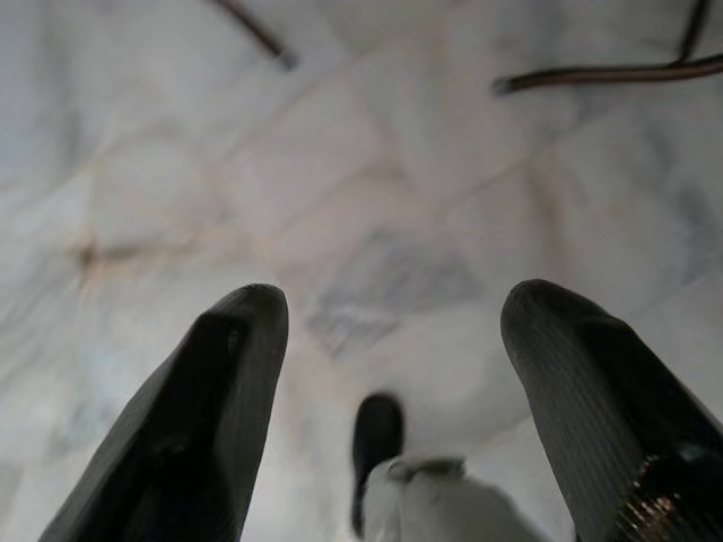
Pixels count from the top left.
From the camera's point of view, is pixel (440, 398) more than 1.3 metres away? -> no
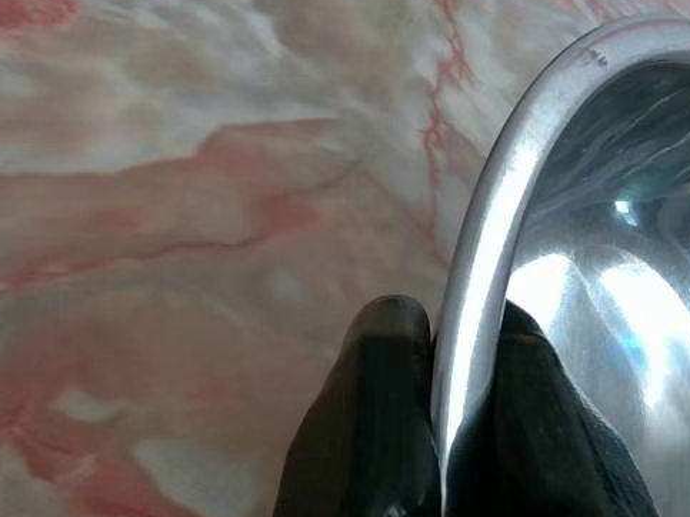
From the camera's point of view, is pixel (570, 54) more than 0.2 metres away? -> no
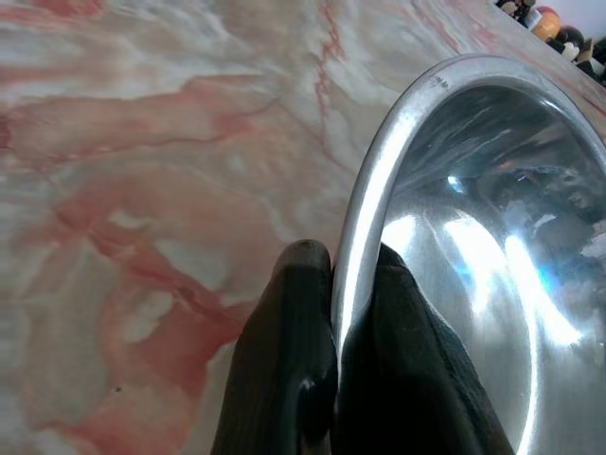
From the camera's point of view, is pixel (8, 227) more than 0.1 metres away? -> yes
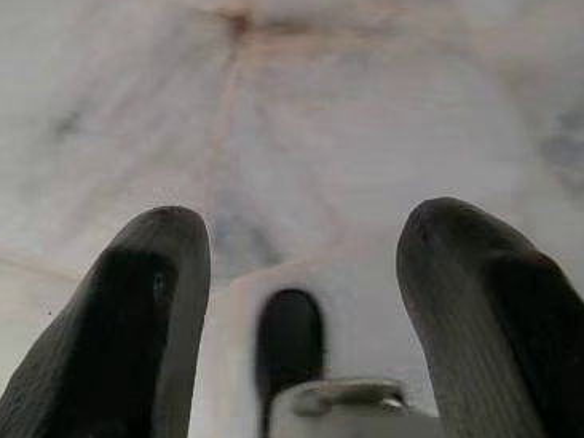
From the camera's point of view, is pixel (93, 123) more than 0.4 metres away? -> yes
